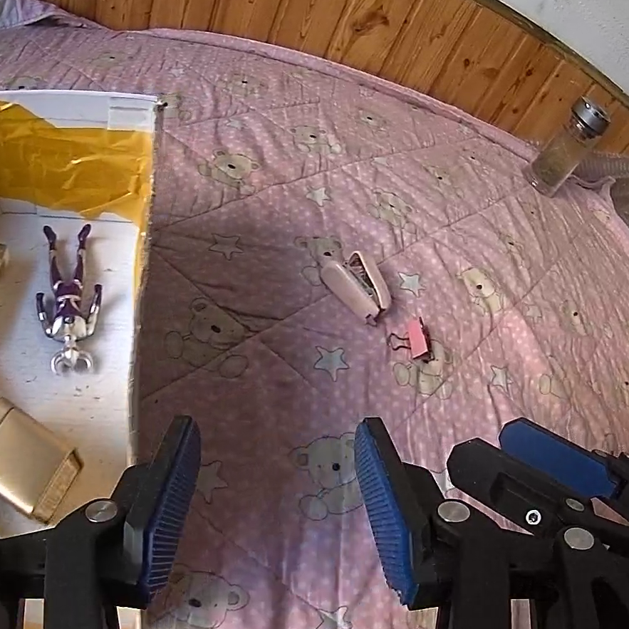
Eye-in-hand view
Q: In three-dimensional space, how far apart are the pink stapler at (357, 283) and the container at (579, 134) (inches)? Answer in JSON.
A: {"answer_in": 20.8}
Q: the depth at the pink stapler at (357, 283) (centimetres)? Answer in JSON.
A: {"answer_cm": 34.5}
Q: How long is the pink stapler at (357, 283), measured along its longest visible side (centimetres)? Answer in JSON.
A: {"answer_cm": 6.0}
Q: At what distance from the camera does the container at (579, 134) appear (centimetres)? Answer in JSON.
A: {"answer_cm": 53.3}
